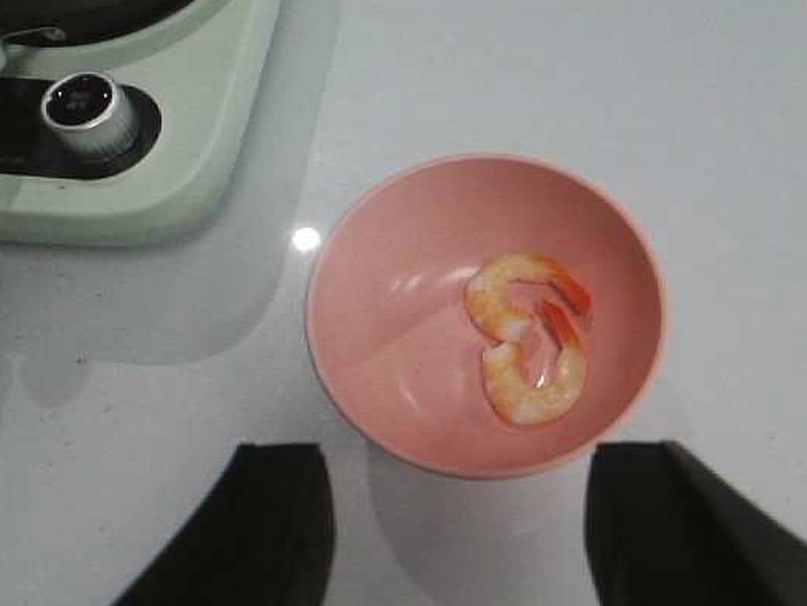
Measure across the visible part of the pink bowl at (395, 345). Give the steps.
Physical span ≈ 13.3 cm
Edges: (308, 316), (663, 316)
Span in pixels = 663 − 308 = 355 px
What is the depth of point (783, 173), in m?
0.376
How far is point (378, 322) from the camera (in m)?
0.324
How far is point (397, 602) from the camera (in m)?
0.293
